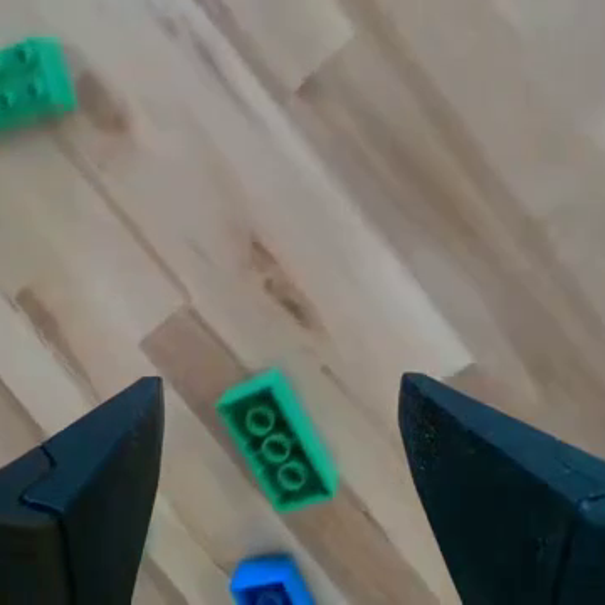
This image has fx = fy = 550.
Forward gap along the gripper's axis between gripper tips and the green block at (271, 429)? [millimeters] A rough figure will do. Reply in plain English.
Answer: Approximately 129 mm.
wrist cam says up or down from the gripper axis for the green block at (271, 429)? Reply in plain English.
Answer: The gripper should go down.
